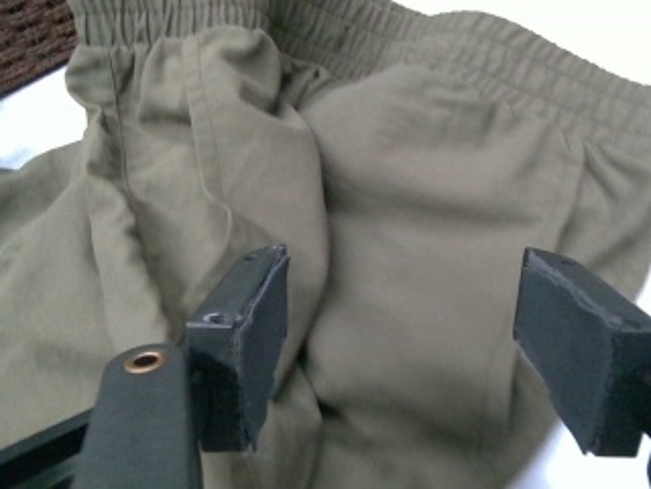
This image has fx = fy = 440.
Relative to the camera, the spot at (271, 88) is deeper than the spot at (507, 278) by 33mm.
In camera coordinates, the spot at (519, 194) has a depth of 189mm.
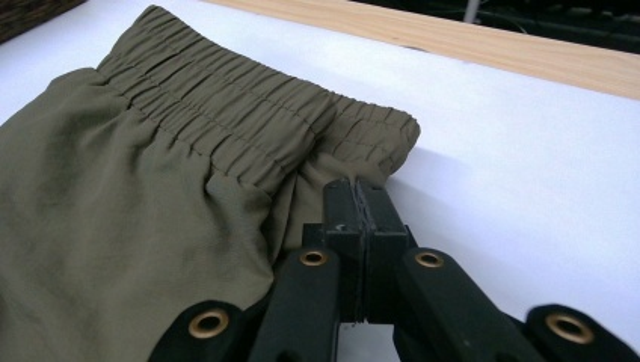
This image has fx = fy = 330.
In camera coordinates, the spot at (619, 273) has a depth of 142mm.
